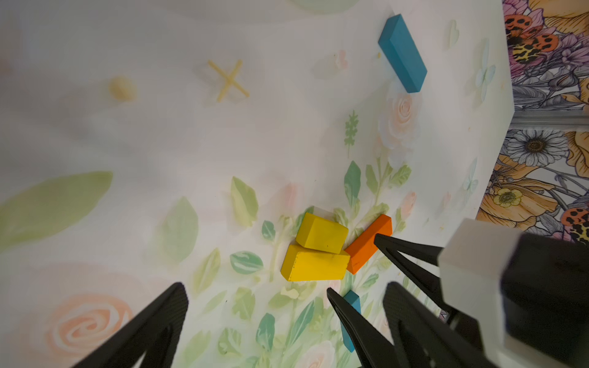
Centering the claw on the blue block seen at (395, 41) means moving it 4.6 inches right and 4.4 inches up.
The side of the gripper that the orange block seen at (363, 248) is on is the right.
In the gripper's forward direction, the gap from the tips to the yellow block seen at (307, 265) measures 3.4 inches.
The arm's lateral step to align the jaws with the yellow block seen at (307, 265) is 0.8 inches right.
The blue block seen at (395, 41) lies ahead of the gripper tips, along the gripper axis, by 7.8 inches.
